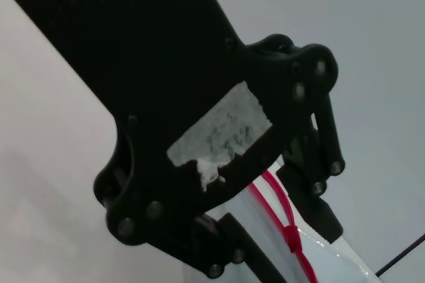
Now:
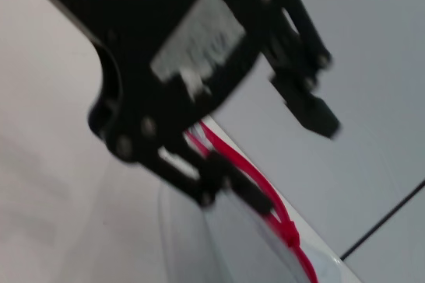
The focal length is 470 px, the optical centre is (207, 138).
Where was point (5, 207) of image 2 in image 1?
[44, 219]
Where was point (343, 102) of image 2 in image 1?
[380, 121]
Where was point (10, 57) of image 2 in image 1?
[50, 68]
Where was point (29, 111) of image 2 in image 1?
[68, 122]
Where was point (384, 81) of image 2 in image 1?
[424, 102]
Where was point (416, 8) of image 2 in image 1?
out of view
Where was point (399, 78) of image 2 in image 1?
out of view
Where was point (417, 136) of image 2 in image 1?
out of view
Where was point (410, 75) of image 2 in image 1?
out of view
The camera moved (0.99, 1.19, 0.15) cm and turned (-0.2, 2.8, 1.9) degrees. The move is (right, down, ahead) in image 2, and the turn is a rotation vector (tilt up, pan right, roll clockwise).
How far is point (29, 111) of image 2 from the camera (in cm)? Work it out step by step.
Same point in image 1: (68, 122)
Lens distortion: small
With the camera's turn undone = (68, 122) rotated by (0.2, -2.8, -1.9) degrees = (42, 125)
Shift in y = 125 - 111 = 14 px
Pixels from centre = 125 - 138 = -13 px
Depth = (focal length * move down - pixels from centre * move ahead) / shift = (470 * 1.19 - (-13) * 0.15) / 14 = (559.3 - (-1.95)) / 14 = 561.25 / 14 = 40.1 cm
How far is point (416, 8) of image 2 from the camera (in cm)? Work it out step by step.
Same point in image 1: out of view, so can't triangulate
Depth ~ 37.9 cm
